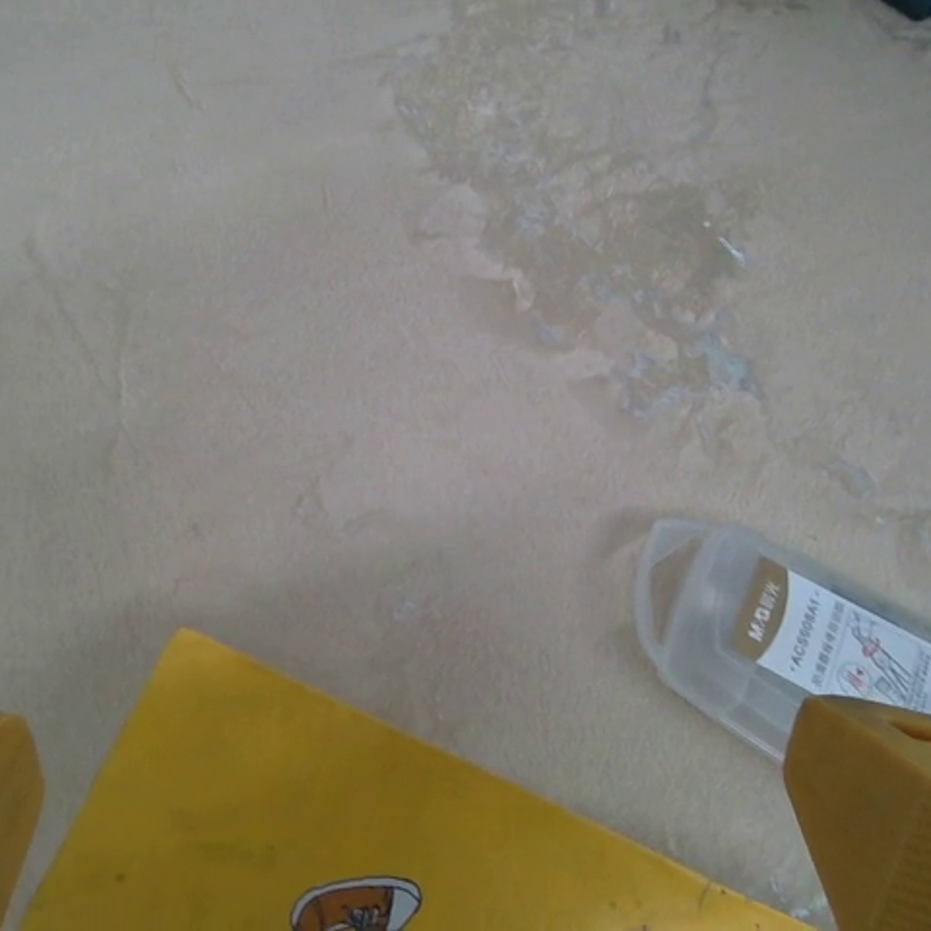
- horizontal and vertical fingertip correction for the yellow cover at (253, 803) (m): left 0.028, down 0.046
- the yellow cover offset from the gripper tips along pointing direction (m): 0.028
